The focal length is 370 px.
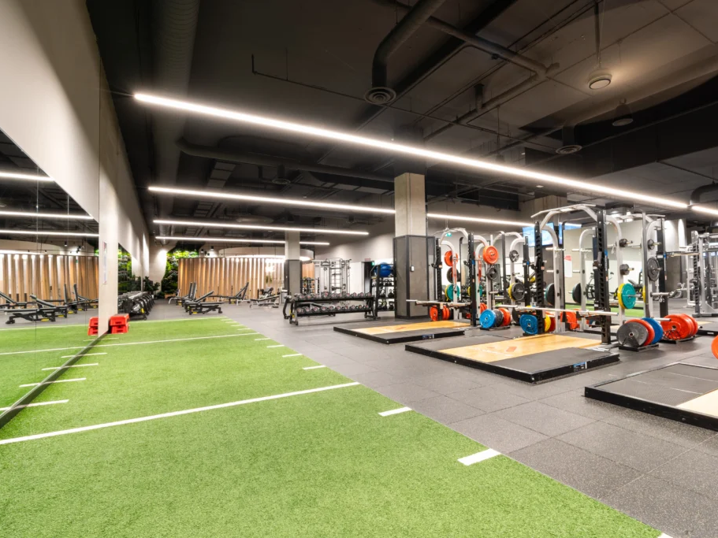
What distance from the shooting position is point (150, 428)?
279cm

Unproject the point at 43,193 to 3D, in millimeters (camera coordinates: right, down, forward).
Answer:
(-3115, -749, 3763)

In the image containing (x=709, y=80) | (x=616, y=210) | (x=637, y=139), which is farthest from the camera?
(x=616, y=210)

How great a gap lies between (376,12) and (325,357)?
4.79 m

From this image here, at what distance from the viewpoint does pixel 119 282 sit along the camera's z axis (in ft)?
29.4

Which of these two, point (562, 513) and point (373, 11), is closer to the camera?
point (562, 513)

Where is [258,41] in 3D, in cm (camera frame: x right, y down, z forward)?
(-150, -341, 557)

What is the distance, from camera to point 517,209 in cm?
1643

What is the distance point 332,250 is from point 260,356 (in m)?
17.8

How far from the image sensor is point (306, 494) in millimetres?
1868

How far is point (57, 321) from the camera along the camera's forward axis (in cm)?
518

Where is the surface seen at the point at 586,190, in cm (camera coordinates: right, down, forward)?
(685, -236, 1081)

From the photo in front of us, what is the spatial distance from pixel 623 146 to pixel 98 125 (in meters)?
11.2

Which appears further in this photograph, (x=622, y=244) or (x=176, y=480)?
(x=622, y=244)

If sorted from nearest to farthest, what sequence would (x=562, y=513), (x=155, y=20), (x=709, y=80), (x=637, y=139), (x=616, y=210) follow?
(x=562, y=513) → (x=155, y=20) → (x=709, y=80) → (x=637, y=139) → (x=616, y=210)

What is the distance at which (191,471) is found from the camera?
2.13 meters

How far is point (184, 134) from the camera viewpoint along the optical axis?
8.29m

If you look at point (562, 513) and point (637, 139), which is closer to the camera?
point (562, 513)

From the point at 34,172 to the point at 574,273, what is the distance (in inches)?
625

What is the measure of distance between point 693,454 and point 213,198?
12.5 m

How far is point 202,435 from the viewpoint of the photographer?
2636 mm

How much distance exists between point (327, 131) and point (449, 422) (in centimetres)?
488

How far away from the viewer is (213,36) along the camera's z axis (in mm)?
5453
